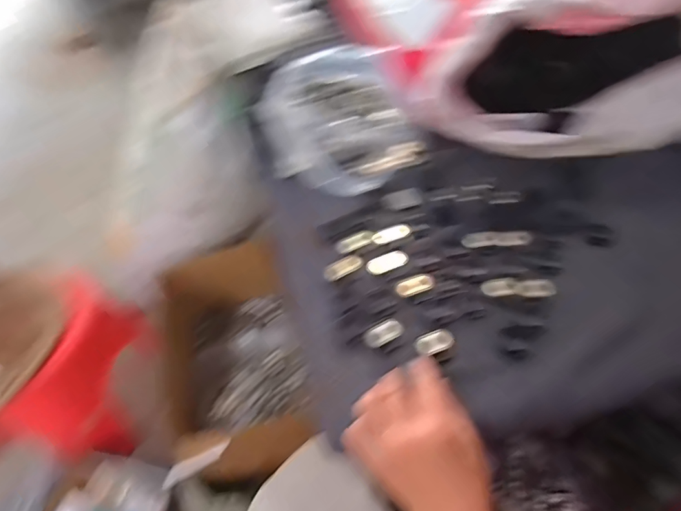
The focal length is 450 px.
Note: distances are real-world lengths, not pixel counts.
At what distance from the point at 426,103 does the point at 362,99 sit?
0.488 feet

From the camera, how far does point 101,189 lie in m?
1.121

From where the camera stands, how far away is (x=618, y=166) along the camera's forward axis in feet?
2.085

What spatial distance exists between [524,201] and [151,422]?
0.758m

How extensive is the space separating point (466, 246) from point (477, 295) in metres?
0.070

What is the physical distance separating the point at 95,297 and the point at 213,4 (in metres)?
0.549

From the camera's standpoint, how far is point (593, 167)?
2.108ft

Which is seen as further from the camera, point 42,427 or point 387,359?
point 42,427

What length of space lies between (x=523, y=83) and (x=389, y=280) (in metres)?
0.428

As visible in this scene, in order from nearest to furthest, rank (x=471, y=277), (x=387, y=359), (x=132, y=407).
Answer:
(x=387, y=359) → (x=471, y=277) → (x=132, y=407)

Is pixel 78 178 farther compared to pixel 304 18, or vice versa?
pixel 78 178

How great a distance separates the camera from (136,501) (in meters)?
0.751

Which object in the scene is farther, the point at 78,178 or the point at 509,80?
the point at 78,178

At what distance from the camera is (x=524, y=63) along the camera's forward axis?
26.91 inches

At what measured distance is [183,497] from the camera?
0.722 meters

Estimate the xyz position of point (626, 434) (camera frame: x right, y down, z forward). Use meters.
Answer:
(0.372, 0.233, 0.589)

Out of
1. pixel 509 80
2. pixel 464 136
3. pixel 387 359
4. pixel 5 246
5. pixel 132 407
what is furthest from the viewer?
pixel 5 246

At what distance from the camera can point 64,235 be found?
1.087 m

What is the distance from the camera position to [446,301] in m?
0.472

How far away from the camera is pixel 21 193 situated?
3.430ft

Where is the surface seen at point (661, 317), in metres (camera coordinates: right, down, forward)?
(0.354, 0.068, 0.500)

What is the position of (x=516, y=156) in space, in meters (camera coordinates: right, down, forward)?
(0.227, -0.128, 0.583)

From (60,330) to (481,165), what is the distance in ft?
2.416
